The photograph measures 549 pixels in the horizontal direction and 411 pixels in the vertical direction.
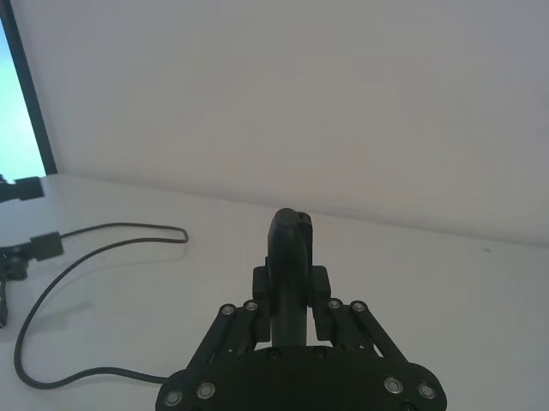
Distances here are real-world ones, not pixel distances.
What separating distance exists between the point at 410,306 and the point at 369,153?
25.5cm

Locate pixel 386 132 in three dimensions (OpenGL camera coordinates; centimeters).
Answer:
(17.1, 11.1, -51.7)

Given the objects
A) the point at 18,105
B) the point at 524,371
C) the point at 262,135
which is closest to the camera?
the point at 524,371

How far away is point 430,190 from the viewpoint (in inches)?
20.93

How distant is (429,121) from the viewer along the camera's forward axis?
0.491 metres

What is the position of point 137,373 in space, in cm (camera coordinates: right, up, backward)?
(-12.0, -14.9, -29.5)

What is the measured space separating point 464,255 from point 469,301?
4.22 inches

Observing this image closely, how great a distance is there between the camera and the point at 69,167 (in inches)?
30.23

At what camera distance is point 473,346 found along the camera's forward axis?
0.326m

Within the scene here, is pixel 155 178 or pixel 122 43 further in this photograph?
pixel 155 178

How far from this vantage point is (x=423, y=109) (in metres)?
0.487

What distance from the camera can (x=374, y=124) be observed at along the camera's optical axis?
518 mm

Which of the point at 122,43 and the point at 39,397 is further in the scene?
the point at 122,43

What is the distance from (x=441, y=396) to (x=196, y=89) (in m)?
0.586

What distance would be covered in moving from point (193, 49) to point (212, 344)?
21.52 inches

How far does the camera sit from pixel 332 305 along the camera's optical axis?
5.87 inches

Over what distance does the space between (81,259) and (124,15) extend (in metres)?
0.418

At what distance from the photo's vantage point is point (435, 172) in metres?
0.518

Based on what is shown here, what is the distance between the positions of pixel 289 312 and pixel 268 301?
0.036 ft

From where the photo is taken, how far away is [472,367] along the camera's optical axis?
0.995 feet

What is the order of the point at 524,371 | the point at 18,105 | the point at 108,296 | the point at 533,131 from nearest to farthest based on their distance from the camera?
the point at 524,371 < the point at 108,296 < the point at 533,131 < the point at 18,105

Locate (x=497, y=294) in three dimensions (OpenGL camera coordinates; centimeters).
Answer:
(26.2, -10.6, -39.5)

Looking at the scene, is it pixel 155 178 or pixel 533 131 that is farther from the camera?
pixel 155 178
